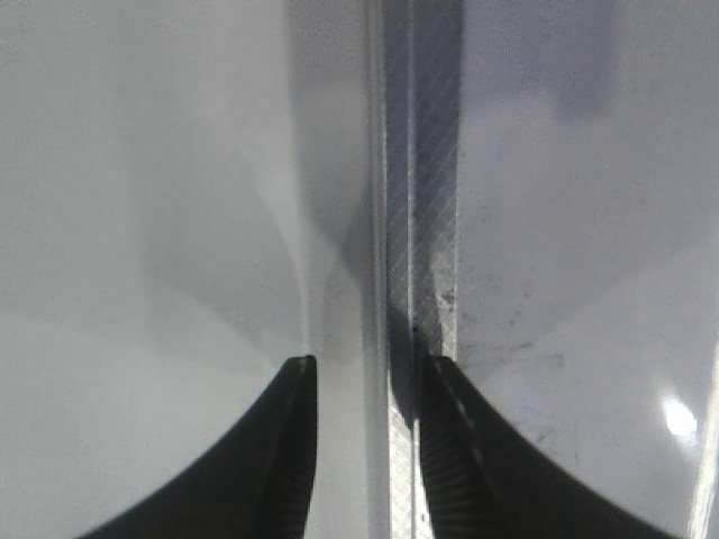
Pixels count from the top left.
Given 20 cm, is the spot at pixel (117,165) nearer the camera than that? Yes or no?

Yes

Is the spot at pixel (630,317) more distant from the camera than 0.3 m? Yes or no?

No

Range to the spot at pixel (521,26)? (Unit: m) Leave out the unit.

0.110

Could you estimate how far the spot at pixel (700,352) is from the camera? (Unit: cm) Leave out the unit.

13.9

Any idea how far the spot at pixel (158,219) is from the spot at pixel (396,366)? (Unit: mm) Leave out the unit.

61

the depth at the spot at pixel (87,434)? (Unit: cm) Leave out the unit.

12.6

